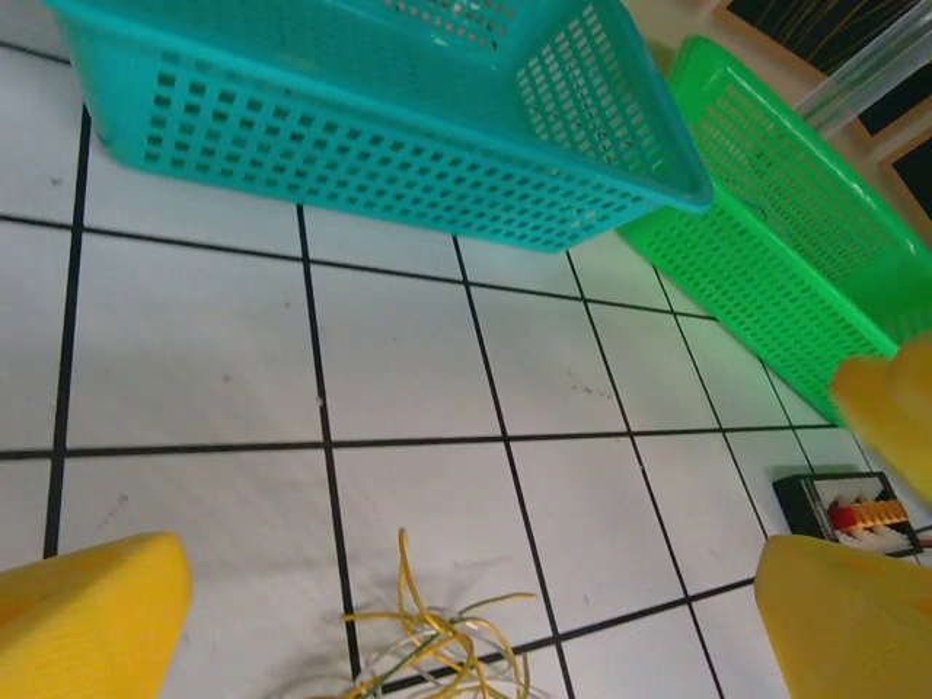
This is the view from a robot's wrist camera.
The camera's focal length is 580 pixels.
(1) Suppose the robot wants the teal basket seen at x=289, y=95 dead centre in its view. Should it rotate the camera right or left?
Solution: left
(2) A vertical line starts at the photo's centre and slides sideways. To reach a side edge without ever crossing the green basket seen at x=801, y=258, which way should it slide, left or right?
Solution: left
